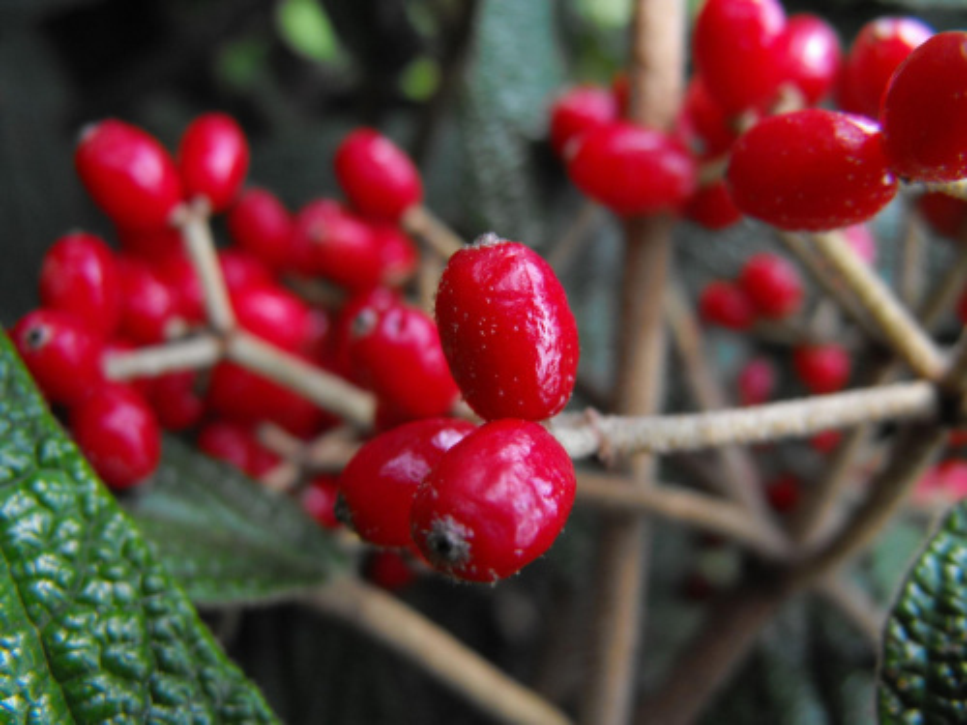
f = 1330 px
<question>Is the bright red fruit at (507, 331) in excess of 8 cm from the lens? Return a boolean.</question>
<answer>false</answer>
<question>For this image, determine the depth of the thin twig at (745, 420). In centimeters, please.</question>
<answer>From the lens, the thin twig at (745, 420) is about 6.1 cm away.</answer>
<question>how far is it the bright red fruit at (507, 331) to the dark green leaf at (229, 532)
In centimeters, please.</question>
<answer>Measured in 3D, the distance from the bright red fruit at (507, 331) to the dark green leaf at (229, 532) is 3.2 cm.</answer>
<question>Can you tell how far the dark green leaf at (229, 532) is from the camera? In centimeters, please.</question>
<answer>The camera depth at the dark green leaf at (229, 532) is 7.9 cm.</answer>
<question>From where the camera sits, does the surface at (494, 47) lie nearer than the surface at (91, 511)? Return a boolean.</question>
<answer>false</answer>
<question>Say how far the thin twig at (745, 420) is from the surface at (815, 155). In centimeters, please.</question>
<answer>The distance of the thin twig at (745, 420) from the surface at (815, 155) is about 1.2 cm.</answer>
